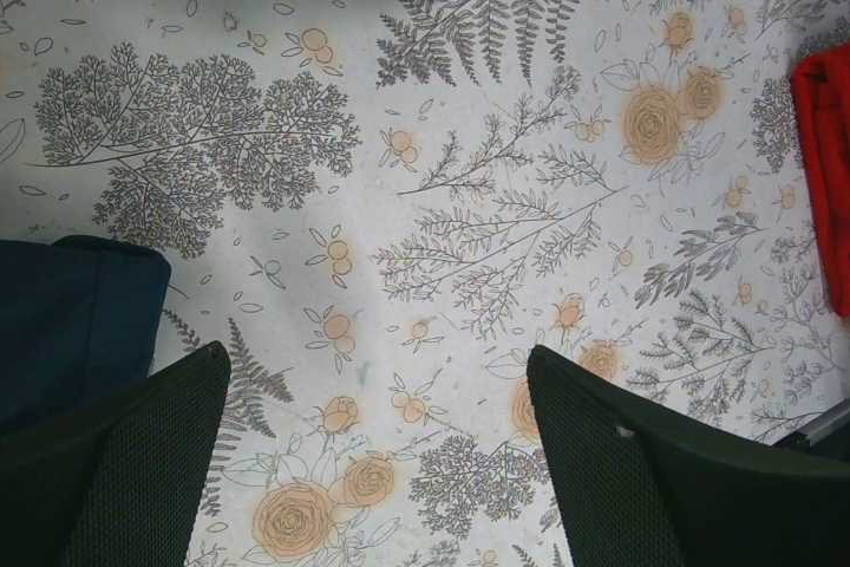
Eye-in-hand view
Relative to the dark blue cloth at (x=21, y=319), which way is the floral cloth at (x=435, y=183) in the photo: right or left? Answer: right
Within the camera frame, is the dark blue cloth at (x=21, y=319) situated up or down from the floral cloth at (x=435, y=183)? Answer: down
